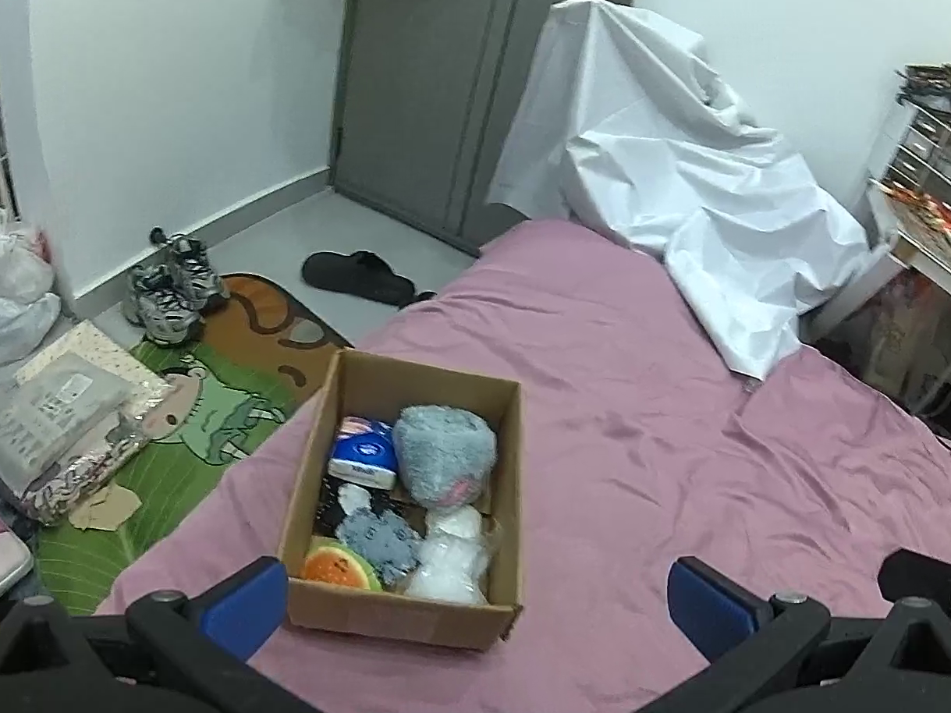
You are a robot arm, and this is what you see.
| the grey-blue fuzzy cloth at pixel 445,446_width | 71 millimeters |
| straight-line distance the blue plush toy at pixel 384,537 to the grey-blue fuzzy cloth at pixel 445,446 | 80 millimeters |
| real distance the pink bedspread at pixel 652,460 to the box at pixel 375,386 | 265 millimeters |
